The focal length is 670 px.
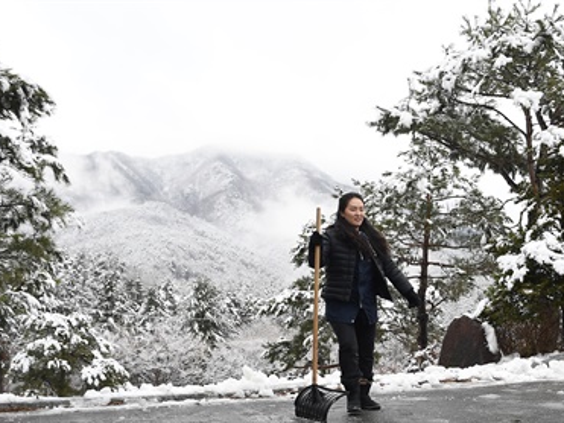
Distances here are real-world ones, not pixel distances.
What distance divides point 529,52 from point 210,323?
3852 centimetres

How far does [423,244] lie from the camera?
18672 mm

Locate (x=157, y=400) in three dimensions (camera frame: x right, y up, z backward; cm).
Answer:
(-125, -190, -673)

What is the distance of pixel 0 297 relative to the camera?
1496cm

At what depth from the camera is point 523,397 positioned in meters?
6.69

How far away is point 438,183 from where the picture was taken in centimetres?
1780

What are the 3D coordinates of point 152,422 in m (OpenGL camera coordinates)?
(-1.03, -1.69, -5.37)

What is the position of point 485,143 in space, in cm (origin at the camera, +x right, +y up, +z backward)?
(557, 185, -1825)

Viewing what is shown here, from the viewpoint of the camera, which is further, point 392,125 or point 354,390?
point 392,125

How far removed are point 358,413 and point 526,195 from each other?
9.53 metres

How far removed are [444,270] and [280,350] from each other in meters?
5.81

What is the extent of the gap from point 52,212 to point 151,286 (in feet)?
171

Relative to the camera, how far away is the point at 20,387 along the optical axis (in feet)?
73.7

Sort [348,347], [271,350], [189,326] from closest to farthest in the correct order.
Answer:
[348,347] → [271,350] → [189,326]

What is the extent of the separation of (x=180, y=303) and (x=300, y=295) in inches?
2189

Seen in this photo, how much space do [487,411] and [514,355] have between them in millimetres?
6772

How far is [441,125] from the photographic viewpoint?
57.3ft

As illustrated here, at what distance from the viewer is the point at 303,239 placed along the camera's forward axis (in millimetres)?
19699

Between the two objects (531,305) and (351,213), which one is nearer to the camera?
(351,213)

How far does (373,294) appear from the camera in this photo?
570 cm

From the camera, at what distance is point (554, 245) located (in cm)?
1188

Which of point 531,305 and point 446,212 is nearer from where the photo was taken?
point 531,305

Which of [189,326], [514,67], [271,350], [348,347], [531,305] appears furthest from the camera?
[189,326]
